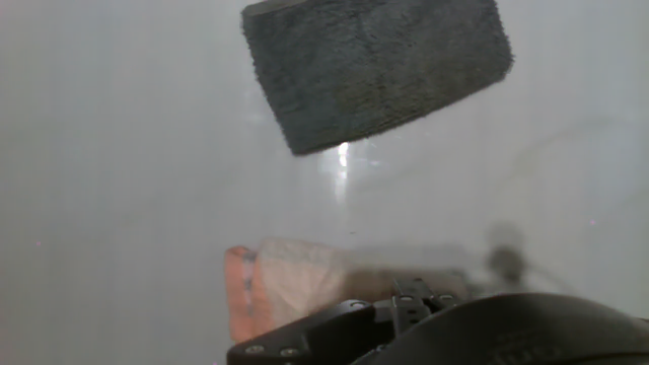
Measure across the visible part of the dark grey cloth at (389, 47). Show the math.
Physical size ≈ 18.5 cm
Edges: (260, 85), (498, 17)
Size in pixels = √((498 − 260)² + (85 − 17)²) = 248 px
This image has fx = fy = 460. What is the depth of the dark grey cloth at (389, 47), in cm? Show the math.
Distance = focal length × physical size / size in pixels = 460 × 18.5 / 248 = 34.3 cm
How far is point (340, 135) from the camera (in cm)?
36.3
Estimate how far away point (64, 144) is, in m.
0.393
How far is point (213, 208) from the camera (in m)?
0.389
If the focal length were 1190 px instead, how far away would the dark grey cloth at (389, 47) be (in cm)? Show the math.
Distance = focal length × physical size / size in pixels = 1190 × 18.5 / 248 = 88.8 cm
